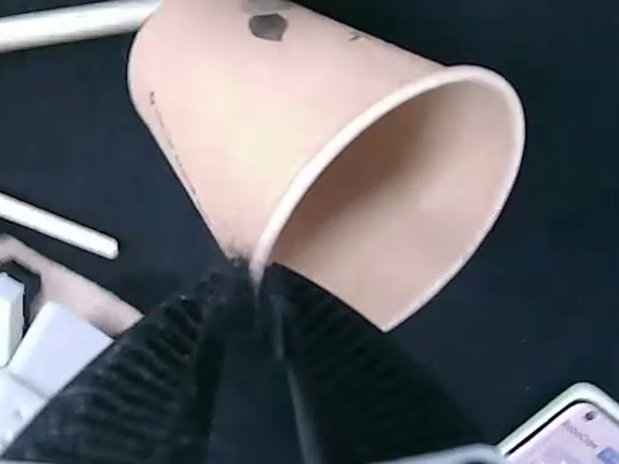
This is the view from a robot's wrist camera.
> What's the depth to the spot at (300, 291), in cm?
12.9
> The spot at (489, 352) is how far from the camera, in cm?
26.1
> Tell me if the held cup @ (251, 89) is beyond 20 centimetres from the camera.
no
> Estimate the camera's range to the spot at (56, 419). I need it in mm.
92
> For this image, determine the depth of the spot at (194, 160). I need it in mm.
150
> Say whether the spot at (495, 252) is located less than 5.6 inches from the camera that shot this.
no
